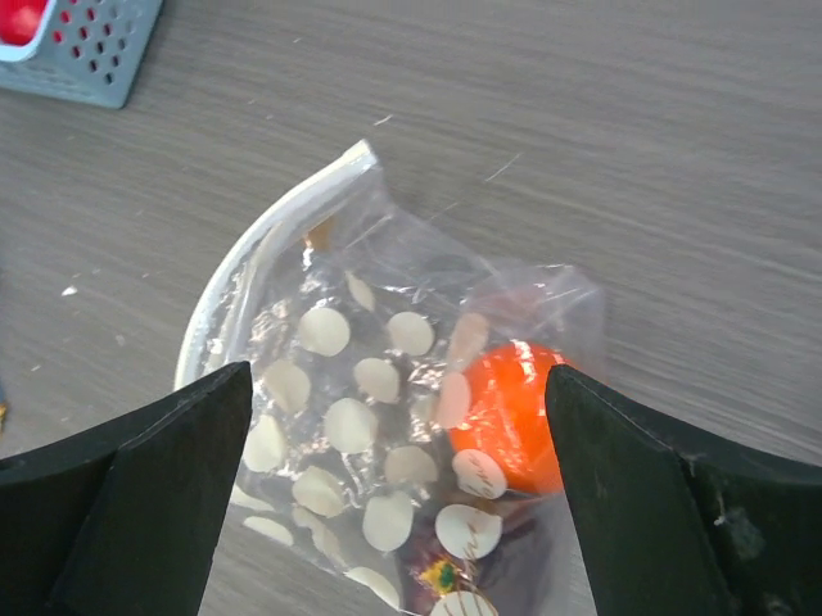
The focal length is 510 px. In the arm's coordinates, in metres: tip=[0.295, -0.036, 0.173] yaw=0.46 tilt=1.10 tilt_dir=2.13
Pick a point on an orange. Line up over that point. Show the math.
Orange: pixel (504, 424)
Where the gripper would land: (444, 394)
Error right in the picture ≈ 0.029 m
Error up in the picture ≈ -0.016 m
Picture right, in the arm's axes = (cos(yaw), sin(yaw)) = (cos(0.46), sin(0.46)) = (0.896, 0.444)
Picture up, in the arm's axes = (-sin(yaw), cos(yaw)) = (-0.444, 0.896)
Move = error right × picture right + error up × picture up = 0.029 × (0.896, 0.444) + (-0.016) × (-0.444, 0.896) = (0.033, -0.001) m
New position = tip + move = (0.295, -0.036) + (0.033, -0.001) = (0.328, -0.037) m
Length of the move = √(0.033² + (-0.001)²) = 0.033 m
Lined up to begin with (within 0.02 m)? 0.033 ≥ 0.02, so no
